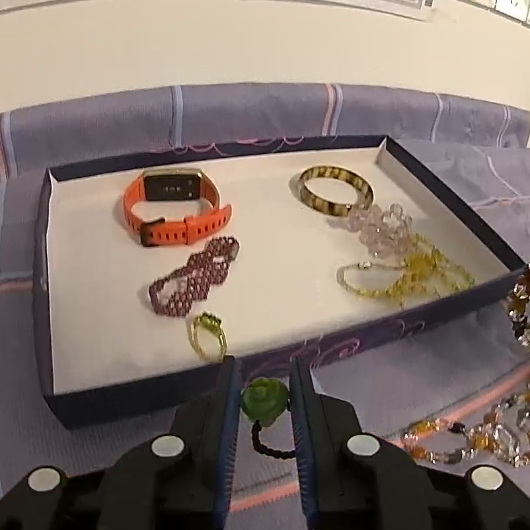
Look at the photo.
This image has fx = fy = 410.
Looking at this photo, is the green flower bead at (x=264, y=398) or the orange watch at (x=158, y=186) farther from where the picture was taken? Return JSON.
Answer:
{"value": "orange watch"}
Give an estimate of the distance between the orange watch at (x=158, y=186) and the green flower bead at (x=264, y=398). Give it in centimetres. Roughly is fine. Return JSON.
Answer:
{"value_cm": 20}
